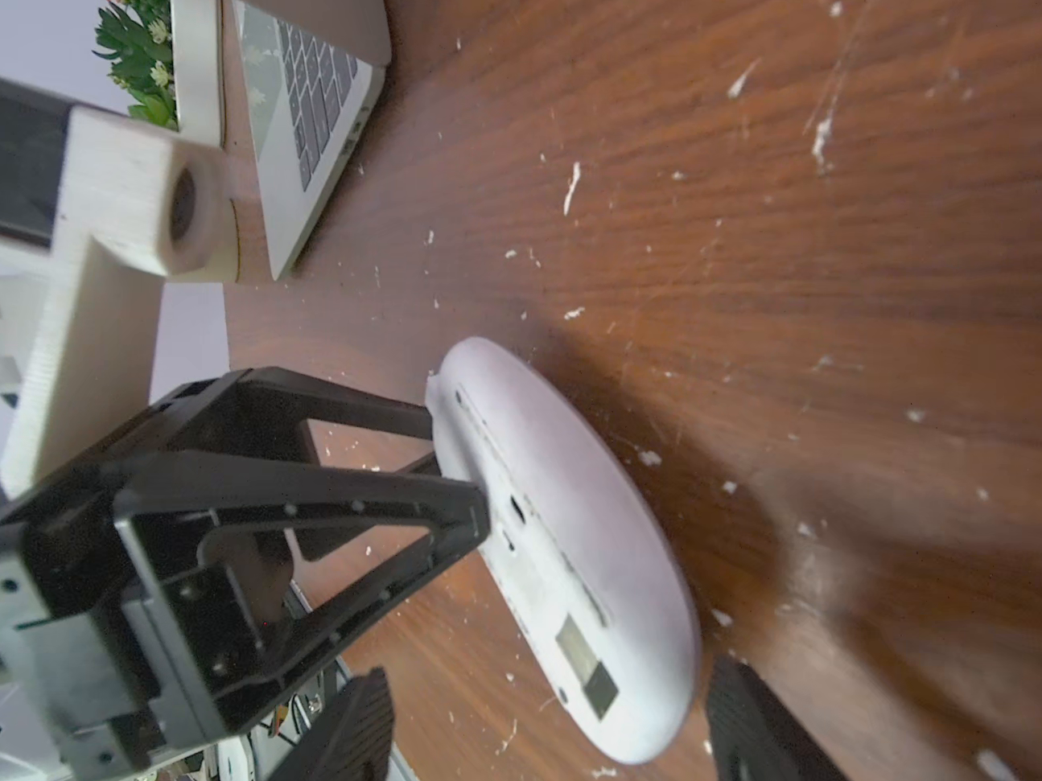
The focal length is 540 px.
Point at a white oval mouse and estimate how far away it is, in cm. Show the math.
Location: (579, 558)
Edges: (464, 340), (674, 737)
Span in pixels = sqrt((674 - 464)^2 + (737 - 340)^2) = 449 px
Actual span: about 10.4 cm
Distance = focal length * actual span / span in pixels = 540 * 10.4 / 449 = 12.5 cm
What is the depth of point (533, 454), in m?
0.131
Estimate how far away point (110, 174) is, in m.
0.122
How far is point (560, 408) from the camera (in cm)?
13.7
